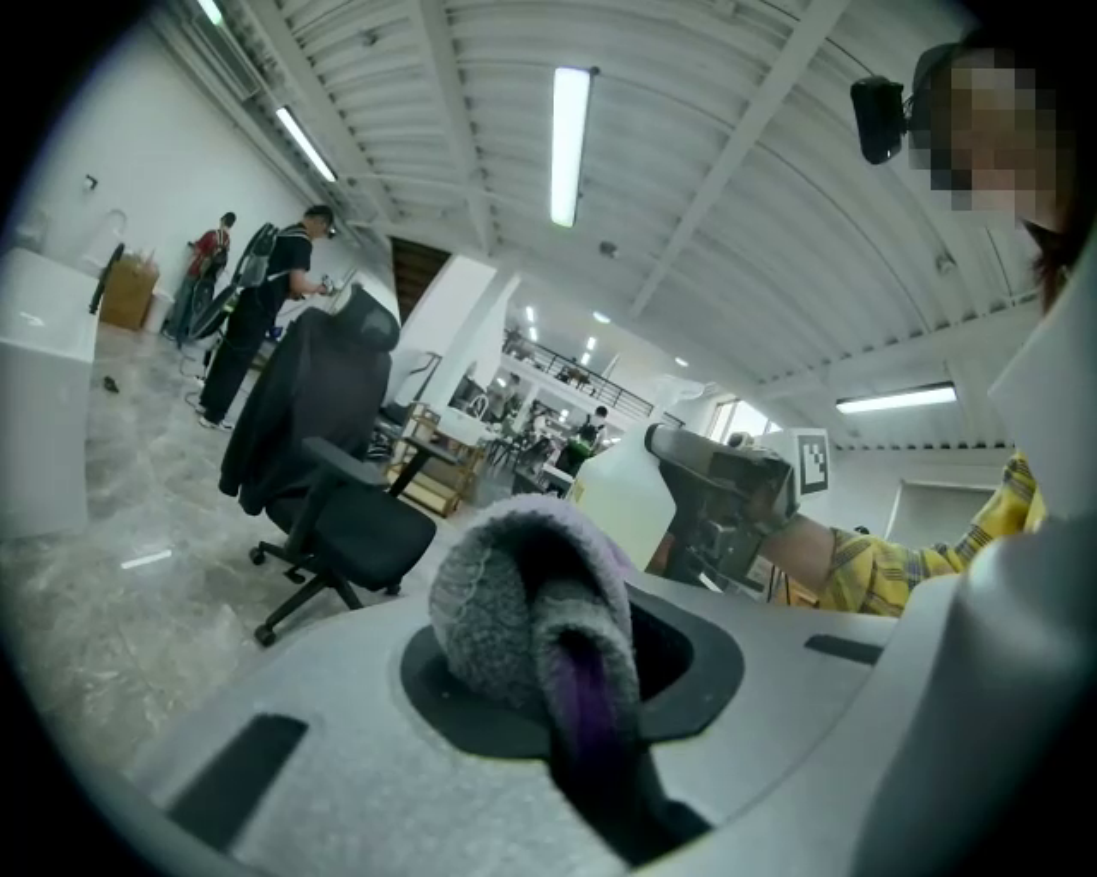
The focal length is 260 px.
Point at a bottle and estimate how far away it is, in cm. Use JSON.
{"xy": [619, 489], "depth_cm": 19.7}
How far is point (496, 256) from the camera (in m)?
2.79
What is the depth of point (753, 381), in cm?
292.7
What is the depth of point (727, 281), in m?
1.85
